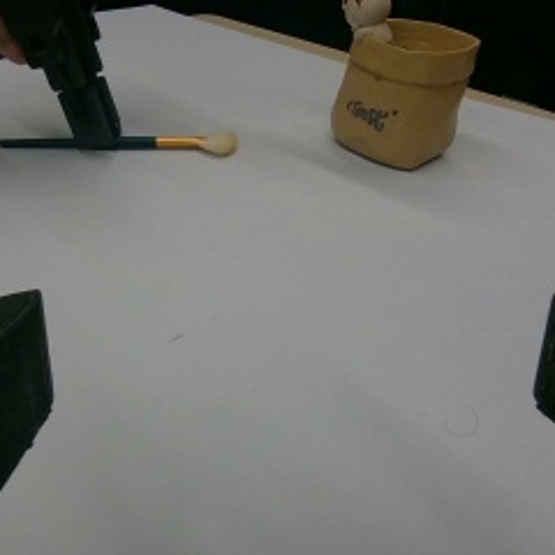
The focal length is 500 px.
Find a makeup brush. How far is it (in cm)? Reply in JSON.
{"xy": [220, 144], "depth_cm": 34.4}
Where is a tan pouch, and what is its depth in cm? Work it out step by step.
Position in the image: (403, 84)
Edges: (345, 75), (456, 107)
Size in the image = sqrt((456 - 345)**2 + (107 - 75)**2) = 116 px
Physical size ~ 7.4 cm
Distance from the camera = focal length * physical size / size in the image = 500 * 7.4 / 116 = 31.9 cm
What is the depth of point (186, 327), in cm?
21.9
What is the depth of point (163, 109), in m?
0.405
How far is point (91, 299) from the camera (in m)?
0.230
